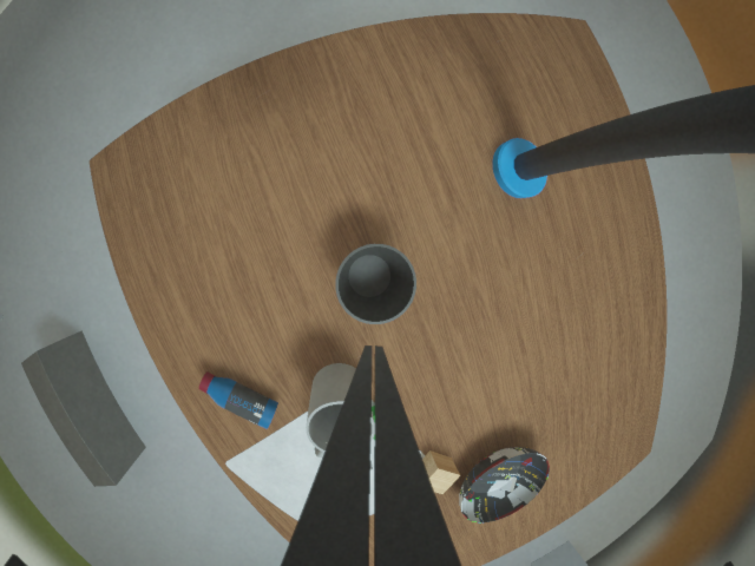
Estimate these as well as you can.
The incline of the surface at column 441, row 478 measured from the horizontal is 0 degrees.
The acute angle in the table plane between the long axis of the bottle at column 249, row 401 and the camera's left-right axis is 28 degrees.
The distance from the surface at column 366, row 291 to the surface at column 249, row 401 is 22.1 cm.
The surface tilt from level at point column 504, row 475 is 1 degree.
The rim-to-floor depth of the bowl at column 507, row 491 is 5.7 cm.
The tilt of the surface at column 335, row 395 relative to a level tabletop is 90 degrees.
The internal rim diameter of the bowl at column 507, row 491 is 18.1 cm.
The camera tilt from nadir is 11 degrees.
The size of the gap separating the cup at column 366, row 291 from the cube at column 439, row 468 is 27.1 cm.
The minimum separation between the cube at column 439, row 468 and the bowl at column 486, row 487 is 2.7 cm.
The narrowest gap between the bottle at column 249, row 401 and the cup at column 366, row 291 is 18.4 cm.
